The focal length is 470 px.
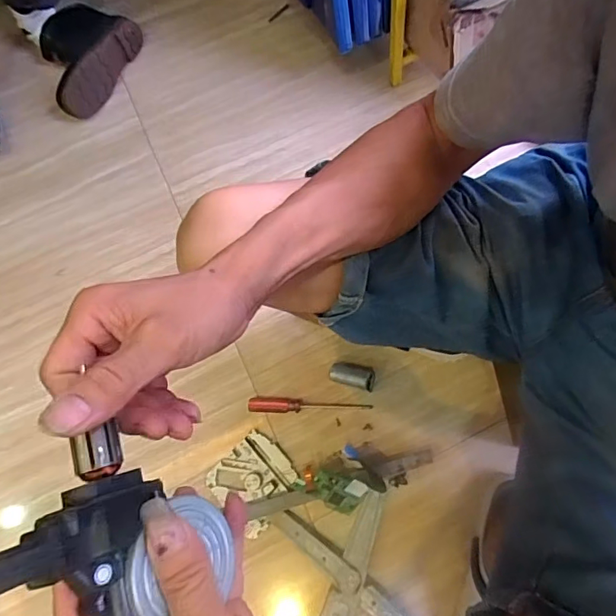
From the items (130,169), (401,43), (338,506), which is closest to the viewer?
(338,506)

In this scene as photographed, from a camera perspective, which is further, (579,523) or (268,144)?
(268,144)

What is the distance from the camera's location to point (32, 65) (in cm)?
99.1

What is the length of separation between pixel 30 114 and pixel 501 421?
104.9 centimetres

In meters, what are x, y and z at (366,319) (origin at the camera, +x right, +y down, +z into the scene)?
(0.060, 0.011, 0.467)

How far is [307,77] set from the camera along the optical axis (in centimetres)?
93.0

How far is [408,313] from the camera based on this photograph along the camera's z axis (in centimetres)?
45.9

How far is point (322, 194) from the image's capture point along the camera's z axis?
345 millimetres

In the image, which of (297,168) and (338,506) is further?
(297,168)

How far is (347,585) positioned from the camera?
66.4 cm

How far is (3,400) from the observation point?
83.3cm

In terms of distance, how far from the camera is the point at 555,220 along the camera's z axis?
1.335 feet

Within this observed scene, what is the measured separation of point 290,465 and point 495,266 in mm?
459

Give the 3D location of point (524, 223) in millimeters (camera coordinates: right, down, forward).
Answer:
(199, -78, 410)

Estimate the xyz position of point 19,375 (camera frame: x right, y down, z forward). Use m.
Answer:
(-0.485, 0.113, 0.841)

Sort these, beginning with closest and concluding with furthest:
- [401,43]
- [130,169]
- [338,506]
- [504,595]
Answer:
[504,595], [338,506], [401,43], [130,169]

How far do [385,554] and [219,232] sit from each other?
21.21 inches

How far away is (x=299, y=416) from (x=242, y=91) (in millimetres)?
647

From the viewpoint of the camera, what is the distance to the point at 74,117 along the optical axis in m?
0.93

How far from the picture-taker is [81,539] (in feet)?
0.71

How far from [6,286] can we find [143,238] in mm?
252

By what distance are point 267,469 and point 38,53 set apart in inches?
37.04

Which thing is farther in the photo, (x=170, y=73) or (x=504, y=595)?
(x=170, y=73)
